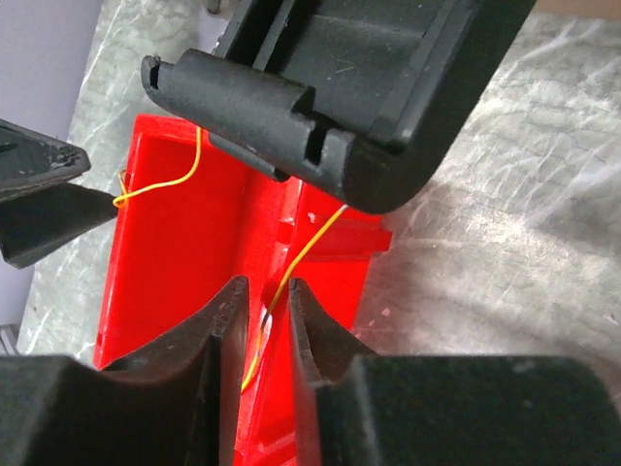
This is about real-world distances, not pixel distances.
Operator: How far does the spot at <231, 135> sit from the spot at <280, 189>?
Robot: 184 millimetres
Operator: Where along the depth axis is the spot at <62, 264>, counting from the camera?
Robot: 431 millimetres
Operator: Find the distance between the spot at <564, 107> and the camera.
Robot: 170 millimetres
Operator: What's the spatial distance between the spot at <564, 107> and the spot at <53, 397>?
Robot: 193 millimetres
Operator: what is distance of the spot at <280, 189> to the camera
Robot: 247 millimetres
Operator: I'd like to know the distance between the spot at <178, 384> and the spot at <62, 264>.
Robot: 455 millimetres
Operator: Determine whether the spot at <231, 135> is positioned farther from the camera than the spot at <53, 397>. (yes/no)
Robot: yes
